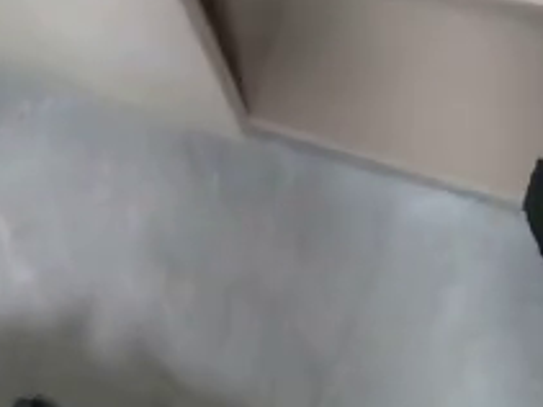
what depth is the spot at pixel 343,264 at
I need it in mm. 852mm.
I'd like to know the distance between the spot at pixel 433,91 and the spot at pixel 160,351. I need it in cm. Approximately 37.1cm.
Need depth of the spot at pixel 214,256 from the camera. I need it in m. The depth is 0.876m.
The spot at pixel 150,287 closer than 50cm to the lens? No
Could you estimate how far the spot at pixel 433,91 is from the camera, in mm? Around 766mm.
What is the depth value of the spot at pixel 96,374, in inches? 34.3in or so.
